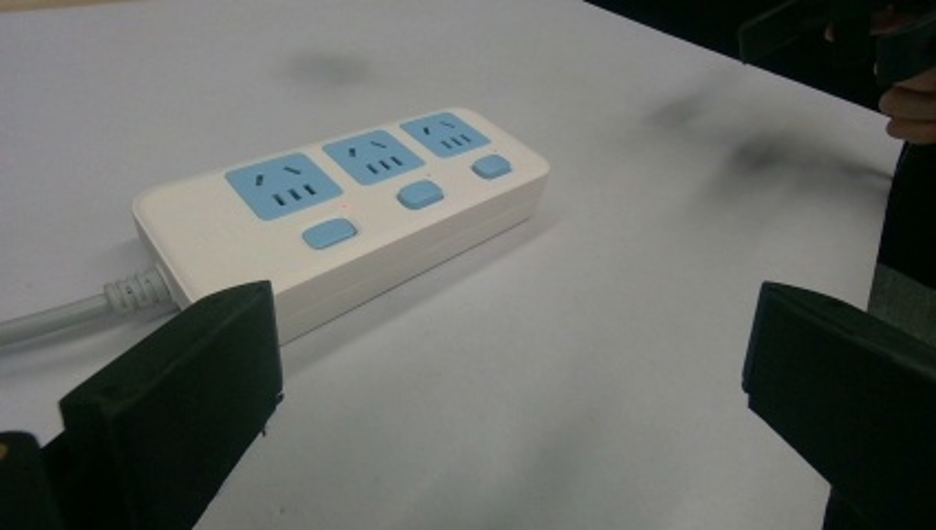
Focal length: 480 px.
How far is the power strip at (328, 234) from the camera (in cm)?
19.3
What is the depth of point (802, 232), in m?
0.28
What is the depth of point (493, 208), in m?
0.21
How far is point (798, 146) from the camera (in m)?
0.37
